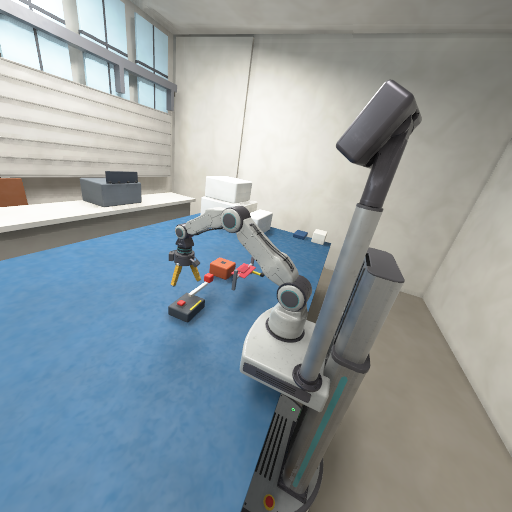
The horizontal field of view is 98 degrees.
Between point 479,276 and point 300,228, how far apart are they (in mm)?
2244

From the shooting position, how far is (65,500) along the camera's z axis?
0.502m

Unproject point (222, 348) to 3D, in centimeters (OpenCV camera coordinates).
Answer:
(-14.6, 40.2, 96.4)

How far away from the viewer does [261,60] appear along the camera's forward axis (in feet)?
10.513

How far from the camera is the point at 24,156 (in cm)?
223.5

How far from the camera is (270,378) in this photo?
682mm

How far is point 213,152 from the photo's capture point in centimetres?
387.8

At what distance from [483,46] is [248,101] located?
277.3cm

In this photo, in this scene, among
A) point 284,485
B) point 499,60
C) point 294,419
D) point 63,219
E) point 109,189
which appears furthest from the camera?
point 499,60

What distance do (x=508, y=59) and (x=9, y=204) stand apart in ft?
17.515

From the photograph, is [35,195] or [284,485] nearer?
[284,485]

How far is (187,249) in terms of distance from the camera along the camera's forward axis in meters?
0.963

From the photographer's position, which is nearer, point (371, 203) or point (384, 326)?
point (371, 203)

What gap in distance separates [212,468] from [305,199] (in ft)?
11.332

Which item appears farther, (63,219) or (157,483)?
(63,219)

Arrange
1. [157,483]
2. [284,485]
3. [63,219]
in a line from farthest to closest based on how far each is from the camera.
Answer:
[63,219] → [284,485] → [157,483]

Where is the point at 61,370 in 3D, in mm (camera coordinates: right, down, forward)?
(-672, 396, 766)

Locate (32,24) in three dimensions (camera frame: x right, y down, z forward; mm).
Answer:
(-2022, -2094, 2004)

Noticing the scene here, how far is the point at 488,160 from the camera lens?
262.9 centimetres

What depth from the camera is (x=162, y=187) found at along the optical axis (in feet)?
14.088

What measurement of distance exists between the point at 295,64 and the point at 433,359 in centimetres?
396.1

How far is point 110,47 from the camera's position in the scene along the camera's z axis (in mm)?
2680

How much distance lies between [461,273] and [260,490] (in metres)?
3.038
